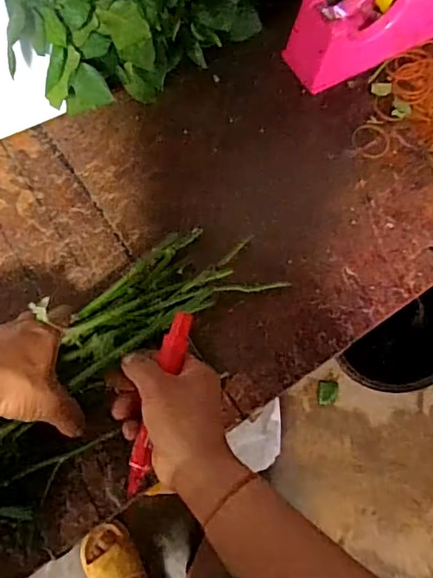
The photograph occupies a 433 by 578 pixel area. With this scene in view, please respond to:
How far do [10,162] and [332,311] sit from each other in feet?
1.241

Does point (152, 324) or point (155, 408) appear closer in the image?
point (155, 408)

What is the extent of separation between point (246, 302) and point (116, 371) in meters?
0.156

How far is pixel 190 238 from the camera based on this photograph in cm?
54.7

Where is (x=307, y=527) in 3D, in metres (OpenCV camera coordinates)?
(0.057, 0.152, 0.368)

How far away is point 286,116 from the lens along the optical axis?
616mm

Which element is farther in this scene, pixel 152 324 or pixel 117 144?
pixel 117 144

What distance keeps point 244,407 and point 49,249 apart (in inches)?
9.83

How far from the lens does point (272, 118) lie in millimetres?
613

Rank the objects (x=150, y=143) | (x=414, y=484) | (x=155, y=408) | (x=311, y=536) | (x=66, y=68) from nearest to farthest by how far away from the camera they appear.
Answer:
(x=311, y=536), (x=155, y=408), (x=66, y=68), (x=150, y=143), (x=414, y=484)

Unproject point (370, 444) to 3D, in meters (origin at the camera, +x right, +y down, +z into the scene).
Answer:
(0.352, 0.353, 1.310)

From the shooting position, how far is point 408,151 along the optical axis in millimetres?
612

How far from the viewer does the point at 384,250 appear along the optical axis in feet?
1.895

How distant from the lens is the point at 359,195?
1.945ft

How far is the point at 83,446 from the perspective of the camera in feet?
1.576

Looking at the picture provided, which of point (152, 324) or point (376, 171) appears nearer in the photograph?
point (152, 324)

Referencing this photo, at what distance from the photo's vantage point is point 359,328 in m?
0.553

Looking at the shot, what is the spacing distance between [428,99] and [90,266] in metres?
0.433

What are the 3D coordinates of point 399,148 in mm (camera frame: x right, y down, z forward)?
(207, -161, 612)

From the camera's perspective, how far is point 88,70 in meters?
0.489

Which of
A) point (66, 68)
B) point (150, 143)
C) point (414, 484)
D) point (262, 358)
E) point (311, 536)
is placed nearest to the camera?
point (311, 536)

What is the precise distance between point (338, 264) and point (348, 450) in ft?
2.813

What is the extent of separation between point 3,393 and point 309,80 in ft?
1.555
